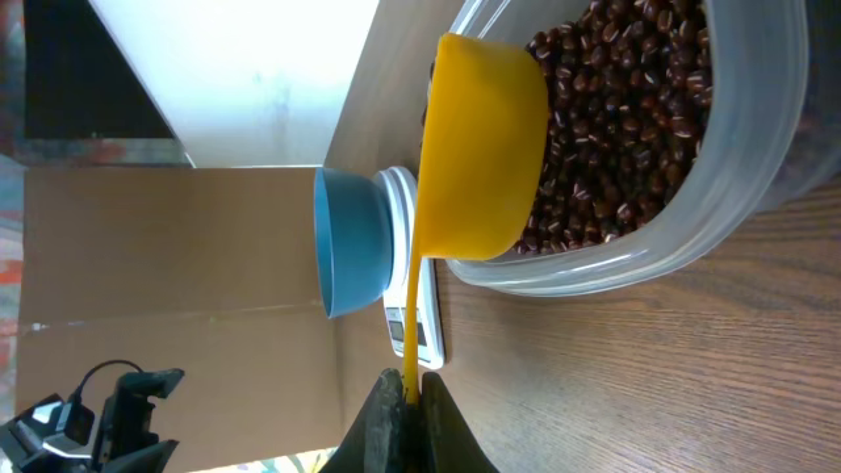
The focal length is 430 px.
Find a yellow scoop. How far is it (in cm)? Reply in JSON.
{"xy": [489, 100], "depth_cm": 10.3}
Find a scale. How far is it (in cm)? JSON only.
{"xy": [396, 181], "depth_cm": 45.6}
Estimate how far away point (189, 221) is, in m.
1.17
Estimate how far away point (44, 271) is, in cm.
102.8
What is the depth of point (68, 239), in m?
1.06
